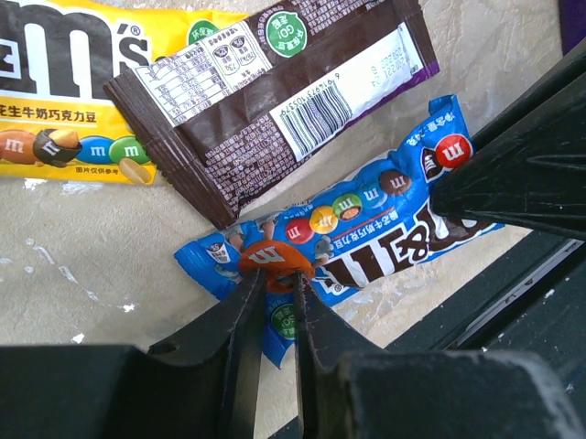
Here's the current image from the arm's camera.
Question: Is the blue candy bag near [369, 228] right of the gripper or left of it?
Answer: right

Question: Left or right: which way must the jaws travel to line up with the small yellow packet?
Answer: left

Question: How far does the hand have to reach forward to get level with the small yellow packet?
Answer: roughly 31 mm

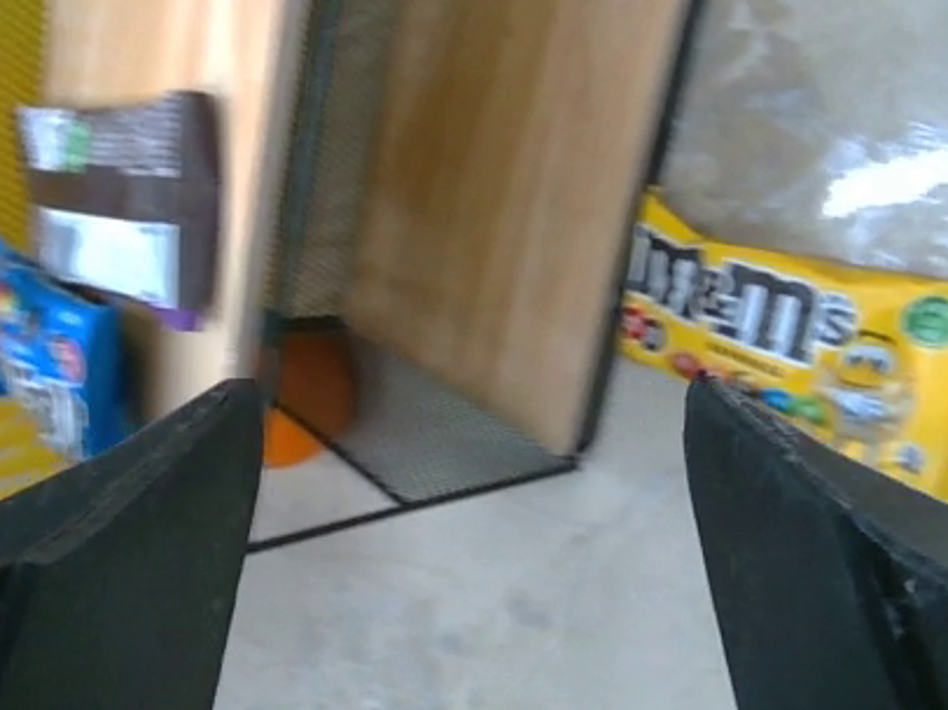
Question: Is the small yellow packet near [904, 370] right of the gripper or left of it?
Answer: right

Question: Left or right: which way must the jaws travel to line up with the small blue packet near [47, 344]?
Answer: left

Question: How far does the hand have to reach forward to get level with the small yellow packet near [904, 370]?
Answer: roughly 77 mm

